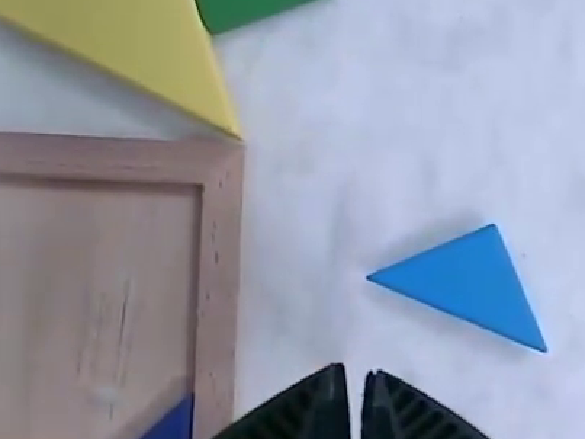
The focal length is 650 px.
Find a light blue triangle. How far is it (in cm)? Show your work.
Location: (465, 287)
Opposite edges: (455, 316), (494, 225)
Apparent span = sqrt((494 - 455)**2 + (316 - 225)**2) = 99 px
Physical span ~ 2.5 cm
Distance = focal length * physical span / apparent span = 650 * 2.5 / 99 = 16.4 cm
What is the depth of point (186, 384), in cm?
17.0
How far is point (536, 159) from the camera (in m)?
0.168
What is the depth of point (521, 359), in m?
0.169
